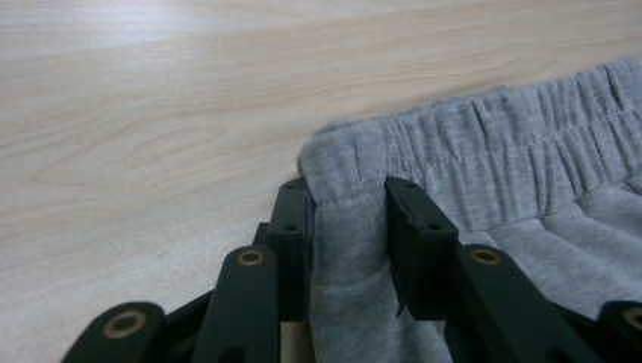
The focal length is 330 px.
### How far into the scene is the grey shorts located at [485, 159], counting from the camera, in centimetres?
14.2 cm

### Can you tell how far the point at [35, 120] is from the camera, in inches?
4.5 in

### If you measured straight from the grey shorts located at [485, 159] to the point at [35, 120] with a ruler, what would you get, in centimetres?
17.3 cm

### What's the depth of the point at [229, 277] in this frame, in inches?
2.4 in

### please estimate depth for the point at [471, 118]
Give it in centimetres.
14.4 cm

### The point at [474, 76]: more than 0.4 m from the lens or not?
No

